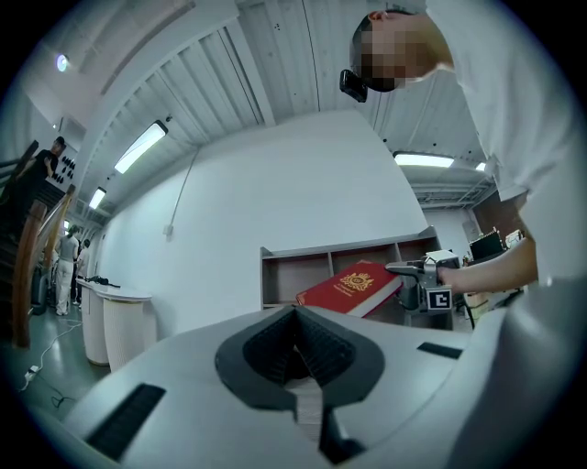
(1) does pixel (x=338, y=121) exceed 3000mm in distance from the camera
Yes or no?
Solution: no
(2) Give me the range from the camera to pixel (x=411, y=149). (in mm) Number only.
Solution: 1630
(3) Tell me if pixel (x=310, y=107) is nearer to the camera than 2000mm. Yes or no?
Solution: yes
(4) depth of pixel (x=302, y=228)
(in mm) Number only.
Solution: 804
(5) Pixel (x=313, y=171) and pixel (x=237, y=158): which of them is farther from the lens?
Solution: pixel (x=237, y=158)
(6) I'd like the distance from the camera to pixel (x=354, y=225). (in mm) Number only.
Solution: 745
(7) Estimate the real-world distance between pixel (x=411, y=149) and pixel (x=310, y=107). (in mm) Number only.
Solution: 1765
